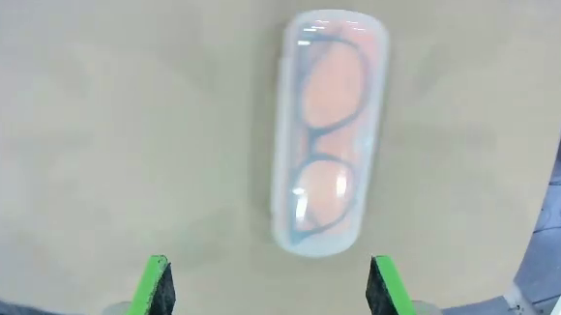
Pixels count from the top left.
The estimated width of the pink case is 2.8 inches.
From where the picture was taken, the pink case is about 9.3 inches away.
